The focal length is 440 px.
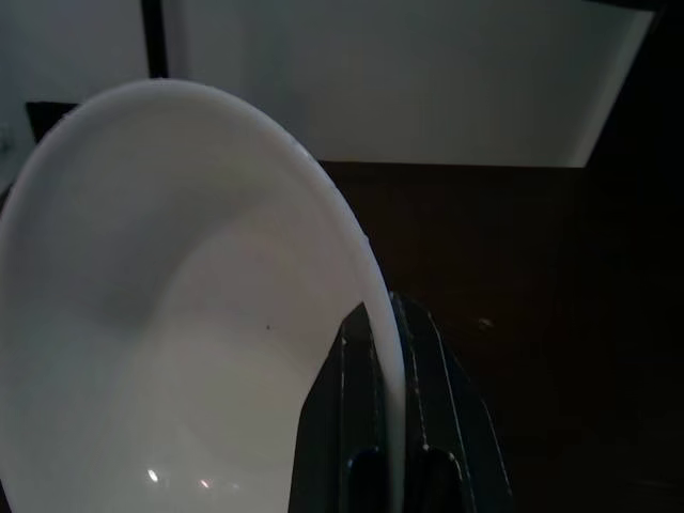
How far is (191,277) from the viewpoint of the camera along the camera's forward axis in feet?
0.445

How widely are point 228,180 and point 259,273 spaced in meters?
0.027

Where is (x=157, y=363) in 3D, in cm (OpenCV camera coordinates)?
(-6.3, 3.6, 14.2)

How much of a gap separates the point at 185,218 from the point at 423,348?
0.083 m

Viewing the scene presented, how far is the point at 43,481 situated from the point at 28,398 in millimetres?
25

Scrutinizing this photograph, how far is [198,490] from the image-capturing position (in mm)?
132

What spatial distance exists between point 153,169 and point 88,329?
62 millimetres

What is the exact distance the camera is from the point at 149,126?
0.341 ft

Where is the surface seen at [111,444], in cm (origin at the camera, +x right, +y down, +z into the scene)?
(-7.6, 6.0, 13.7)

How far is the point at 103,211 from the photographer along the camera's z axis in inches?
5.01

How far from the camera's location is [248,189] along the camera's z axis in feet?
0.359

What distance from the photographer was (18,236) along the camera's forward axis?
0.409 ft

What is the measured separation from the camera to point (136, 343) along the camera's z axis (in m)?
0.144

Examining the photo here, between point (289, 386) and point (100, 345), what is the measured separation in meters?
0.068

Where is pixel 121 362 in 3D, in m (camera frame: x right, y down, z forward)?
(-0.075, 0.036, 0.142)

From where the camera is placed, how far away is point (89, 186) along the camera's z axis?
0.122 meters

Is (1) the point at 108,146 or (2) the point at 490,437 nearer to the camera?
(2) the point at 490,437

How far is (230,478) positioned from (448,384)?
9.0 centimetres

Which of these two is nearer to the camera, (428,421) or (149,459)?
(428,421)

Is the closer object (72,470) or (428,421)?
(428,421)

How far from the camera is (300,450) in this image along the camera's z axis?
6.7 centimetres
